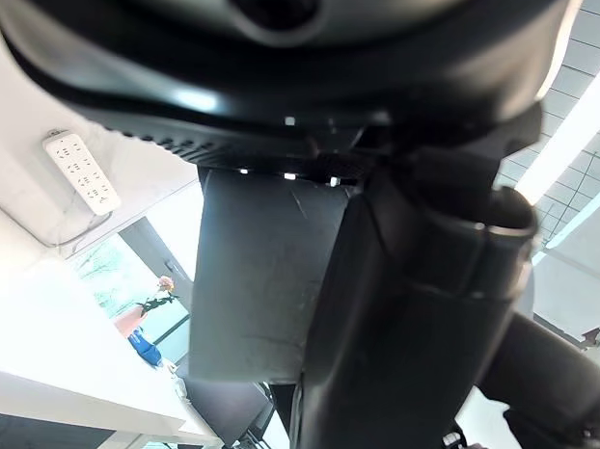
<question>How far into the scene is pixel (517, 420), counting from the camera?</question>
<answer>11.6 centimeters</answer>
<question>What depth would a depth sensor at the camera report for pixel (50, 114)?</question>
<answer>64.6 centimeters</answer>
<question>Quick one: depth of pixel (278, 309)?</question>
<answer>8.2 centimeters</answer>
